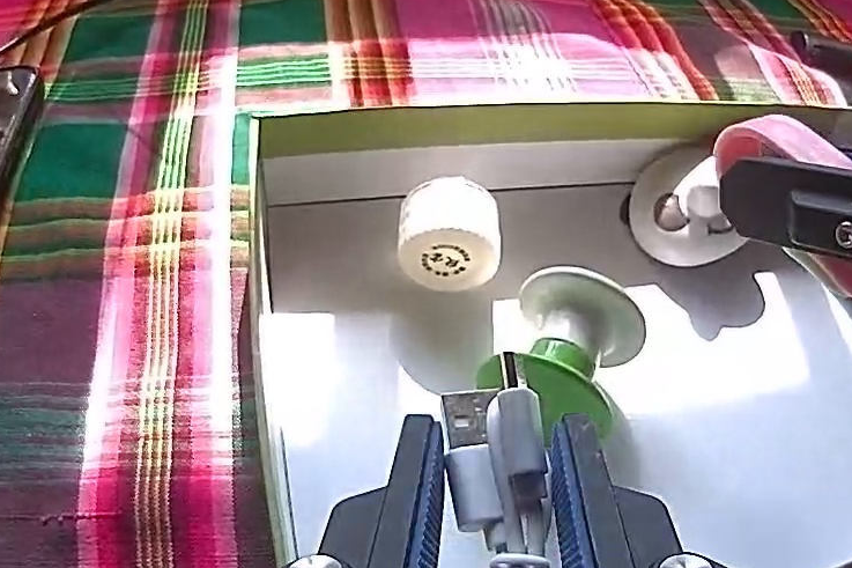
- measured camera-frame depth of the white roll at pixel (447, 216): 0.18 m
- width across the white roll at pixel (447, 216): 0.03 m
